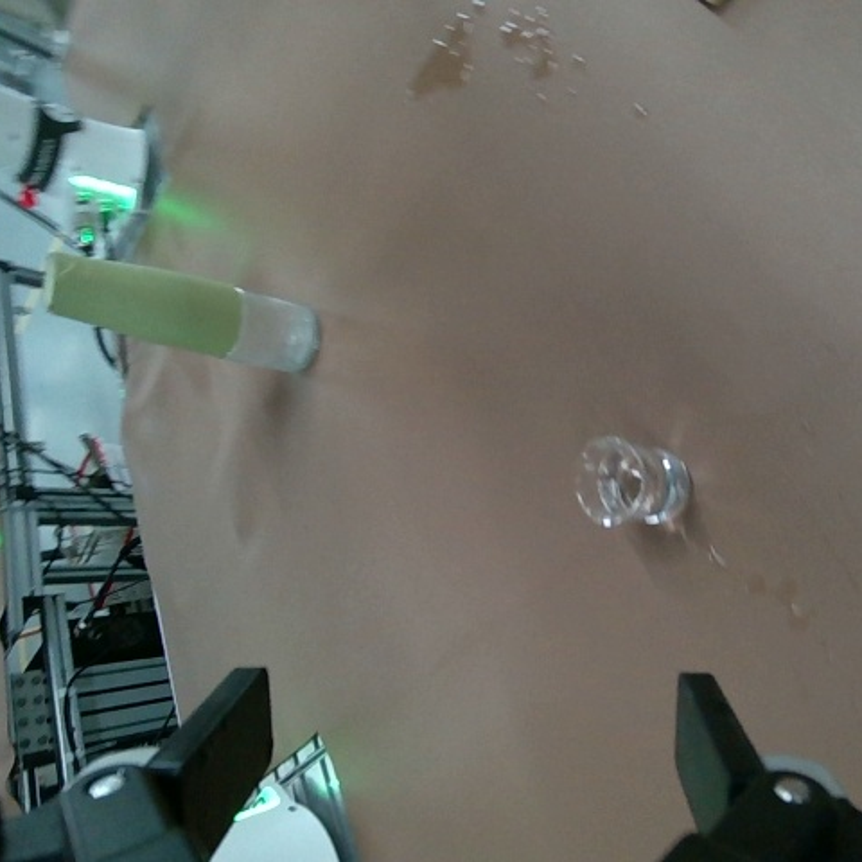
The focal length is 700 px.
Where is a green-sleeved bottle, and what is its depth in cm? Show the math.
Pixel: (169, 309)
Edges: (173, 347), (189, 275)
Size in pixels = √((189 − 173)² + (347 − 275)²) = 74 px
True size ≈ 6.7 cm
Depth = focal length × true size / size in pixels = 700 × 6.7 / 74 = 63.4 cm
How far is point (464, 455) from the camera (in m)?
0.559
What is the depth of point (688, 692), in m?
0.140
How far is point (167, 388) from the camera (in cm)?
93.5
